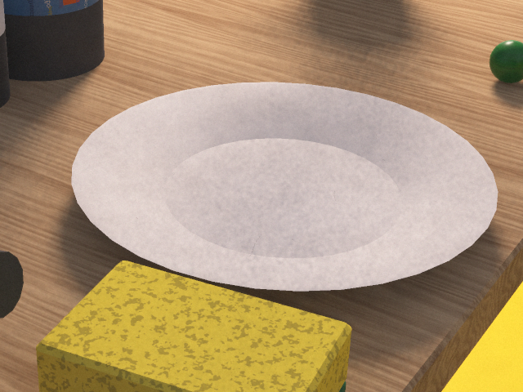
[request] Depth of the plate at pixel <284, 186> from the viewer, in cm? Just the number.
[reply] 54
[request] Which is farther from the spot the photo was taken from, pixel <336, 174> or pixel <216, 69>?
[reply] pixel <216, 69>
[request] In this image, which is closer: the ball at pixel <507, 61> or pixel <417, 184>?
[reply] pixel <417, 184>
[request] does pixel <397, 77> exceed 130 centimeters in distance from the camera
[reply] No.
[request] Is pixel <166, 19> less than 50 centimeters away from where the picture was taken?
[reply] No.
